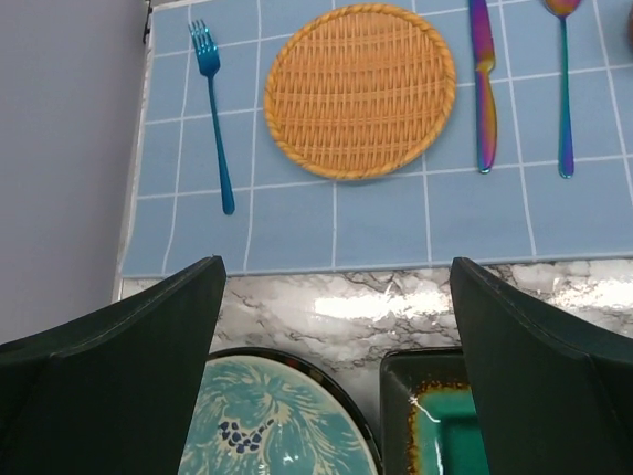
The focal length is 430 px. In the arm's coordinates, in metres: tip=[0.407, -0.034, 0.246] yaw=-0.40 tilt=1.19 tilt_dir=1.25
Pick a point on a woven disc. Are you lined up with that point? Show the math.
Woven disc: at (359, 87)
Going straight down, the gripper lands at: (398, 317)
Gap right in the picture ≈ -0.028 m
Gap up in the picture ≈ 0.210 m
Picture right, in the arm's axes = (cos(yaw), sin(yaw)) = (cos(-0.40), sin(-0.40)) = (0.921, -0.389)
Picture up, in the arm's axes = (-sin(yaw), cos(yaw)) = (0.389, 0.921)
Move = gap right × picture right + gap up × picture up = -0.028 × (0.921, -0.389) + 0.210 × (0.389, 0.921) = (0.056, 0.204) m
Target = tip + move = (0.407, -0.034) + (0.056, 0.204) = (0.463, 0.170) m
Length of the move = √(0.056² + 0.204²) = 0.212 m
Lined up (within 0.02 m)? 0.212 ≥ 0.02, so no
